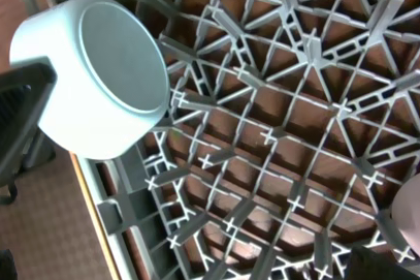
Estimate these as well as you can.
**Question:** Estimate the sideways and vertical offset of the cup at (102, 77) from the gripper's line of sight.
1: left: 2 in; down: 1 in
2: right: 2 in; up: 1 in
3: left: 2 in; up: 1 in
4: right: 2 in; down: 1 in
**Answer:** 3

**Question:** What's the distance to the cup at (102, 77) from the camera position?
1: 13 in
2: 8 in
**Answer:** 2

